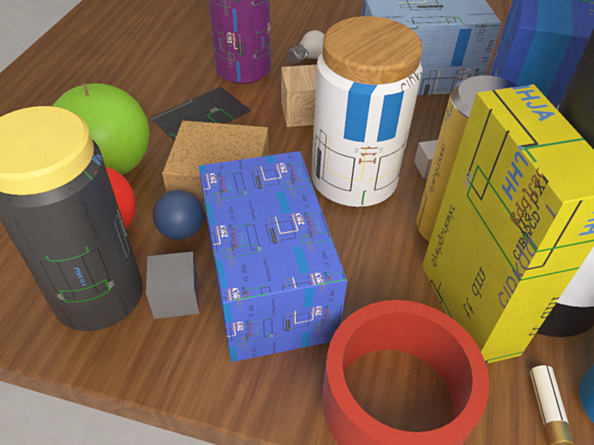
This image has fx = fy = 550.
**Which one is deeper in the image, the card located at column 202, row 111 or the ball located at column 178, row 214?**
card

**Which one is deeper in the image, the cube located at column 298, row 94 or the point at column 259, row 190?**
cube located at column 298, row 94

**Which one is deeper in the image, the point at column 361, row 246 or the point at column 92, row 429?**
point at column 92, row 429

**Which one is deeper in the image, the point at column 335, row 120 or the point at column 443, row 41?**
point at column 443, row 41

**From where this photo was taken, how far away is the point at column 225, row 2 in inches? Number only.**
20.5

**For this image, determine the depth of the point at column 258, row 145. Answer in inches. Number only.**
18.2

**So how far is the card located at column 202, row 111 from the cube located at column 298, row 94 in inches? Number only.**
4.1

